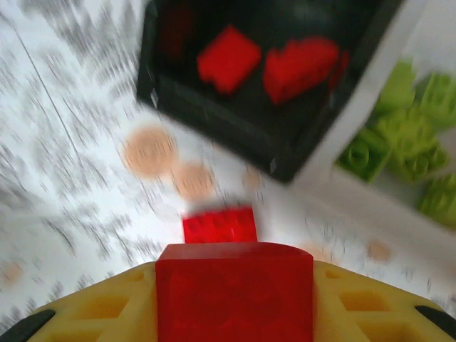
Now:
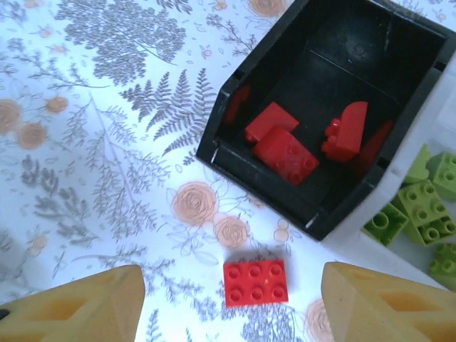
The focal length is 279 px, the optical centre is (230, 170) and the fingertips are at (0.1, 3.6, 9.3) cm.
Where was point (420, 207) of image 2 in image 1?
[405, 137]
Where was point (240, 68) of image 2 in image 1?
out of view
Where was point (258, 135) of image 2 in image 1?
[212, 65]
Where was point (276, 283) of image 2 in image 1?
[244, 234]
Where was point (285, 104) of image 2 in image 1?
[243, 24]
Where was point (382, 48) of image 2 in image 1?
out of view
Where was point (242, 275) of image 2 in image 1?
[205, 228]
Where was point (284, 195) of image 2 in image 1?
[244, 133]
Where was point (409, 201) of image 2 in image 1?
[392, 131]
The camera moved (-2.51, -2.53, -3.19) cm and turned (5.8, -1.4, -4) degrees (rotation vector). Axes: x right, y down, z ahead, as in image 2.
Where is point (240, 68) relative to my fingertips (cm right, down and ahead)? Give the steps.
Same point in image 1: out of view, so can't triangulate
Depth ≈ 20.2 cm
Right of the camera = (x − centre x) × depth ÷ focal length = (240 − 230) × 20.2 ÷ 279 = 0.7 cm
Down from the camera = (y − centre y) × depth ÷ focal length = (68 − 170) × 20.2 ÷ 279 = -7.4 cm
Offset = (right, down, depth) − fingertips = (0.7, -7.4, 20.2) − (0.1, 3.6, 9.3) = (0.6, -11.0, 10.9) cm
Between the fingers? no
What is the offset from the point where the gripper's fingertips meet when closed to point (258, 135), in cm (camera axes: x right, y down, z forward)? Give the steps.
Same point in image 1: (212, 65)
Lens distortion: small
With the camera's turn undone = (212, 65) rotated by (-5.8, 1.4, 4) degrees = (225, 96)
Parallax in y = 96 − 135 = -39 px
Pixels from centre = 96 − 170 = -74 px
Depth = (focal length × move down − pixels from centre × move ahead) ÷ parallax = (279 × (-2.53) − (-74) × (-3.19)) ÷ (-39) = (-705.87 − 236.06) ÷ (-39) = -941.93 ÷ (-39) = 24.2 cm
Right of the camera = (x − centre x) × depth ÷ focal length = (258 − 230) × 24.2 ÷ 279 = 2.4 cm
Down from the camera = (y − centre y) × depth ÷ focal length = (135 − 170) × 24.2 ÷ 279 = -3.0 cm
Offset = (right, down, depth) − fingertips = (2.4, -3.0, 24.2) − (0.1, 3.6, 9.3) = (2.3, -6.6, 14.9) cm
Between the fingers? no
